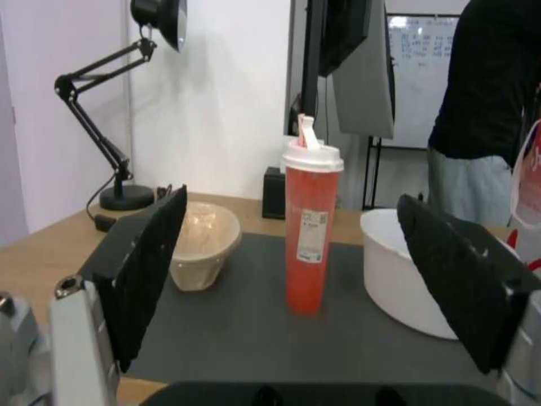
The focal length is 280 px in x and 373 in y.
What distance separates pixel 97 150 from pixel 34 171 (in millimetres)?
246

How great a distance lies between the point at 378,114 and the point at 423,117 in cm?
115.9

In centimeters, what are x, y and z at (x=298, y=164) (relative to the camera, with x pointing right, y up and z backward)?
(4.0, 3.9, -36.5)

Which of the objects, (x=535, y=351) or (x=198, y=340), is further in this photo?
(x=198, y=340)

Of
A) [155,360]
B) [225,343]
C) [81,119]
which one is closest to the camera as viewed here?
[155,360]

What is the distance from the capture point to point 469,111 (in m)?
1.194

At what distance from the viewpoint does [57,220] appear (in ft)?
3.261

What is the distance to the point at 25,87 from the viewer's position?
91.7 centimetres

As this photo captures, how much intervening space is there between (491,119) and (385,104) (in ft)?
2.268

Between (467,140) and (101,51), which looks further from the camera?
(467,140)

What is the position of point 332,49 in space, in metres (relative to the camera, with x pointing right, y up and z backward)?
(0.223, 0.395, -0.937)

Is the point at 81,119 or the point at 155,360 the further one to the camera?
the point at 81,119

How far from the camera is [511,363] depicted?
74 millimetres

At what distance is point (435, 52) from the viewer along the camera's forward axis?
2.559 meters

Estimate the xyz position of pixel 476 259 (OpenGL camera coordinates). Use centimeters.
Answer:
(6.3, -1.3, -8.1)

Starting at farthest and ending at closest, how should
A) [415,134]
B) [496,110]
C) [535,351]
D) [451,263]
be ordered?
[415,134] > [496,110] > [451,263] > [535,351]

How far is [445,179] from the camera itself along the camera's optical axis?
1287 mm

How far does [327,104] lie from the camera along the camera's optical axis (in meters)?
2.961

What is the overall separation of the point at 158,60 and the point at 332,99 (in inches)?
92.54

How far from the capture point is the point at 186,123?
3.058 feet

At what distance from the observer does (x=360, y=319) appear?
41.6 cm

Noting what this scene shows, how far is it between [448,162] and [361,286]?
1059mm

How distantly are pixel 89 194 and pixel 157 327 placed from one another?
790mm
